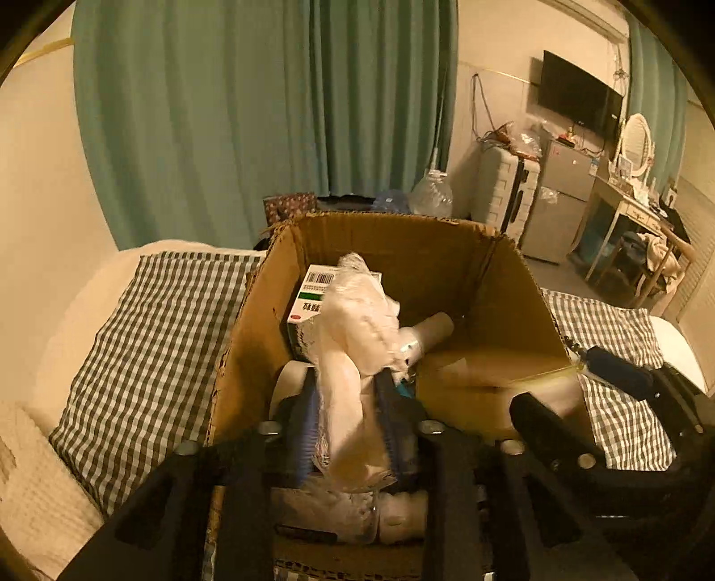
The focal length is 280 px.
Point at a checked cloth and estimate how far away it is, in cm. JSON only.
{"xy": [148, 340], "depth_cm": 31.7}
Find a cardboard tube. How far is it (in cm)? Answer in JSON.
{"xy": [436, 329], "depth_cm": 29.2}
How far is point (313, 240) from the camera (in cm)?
26.2
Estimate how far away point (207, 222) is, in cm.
84.2
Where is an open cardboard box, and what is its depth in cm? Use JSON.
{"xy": [501, 268], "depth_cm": 23.8}
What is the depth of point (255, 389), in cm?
17.7
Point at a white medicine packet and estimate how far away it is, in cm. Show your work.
Position in the image: (313, 291)
Edge pixels: (291, 348), (323, 265)
Size in pixels = √((323 − 291)² + (348 − 265)²) = 89 px
Real size ≈ 8.6 cm
Distance from the camera = focal length × real size / size in pixels = 280 × 8.6 / 89 = 27.1 cm
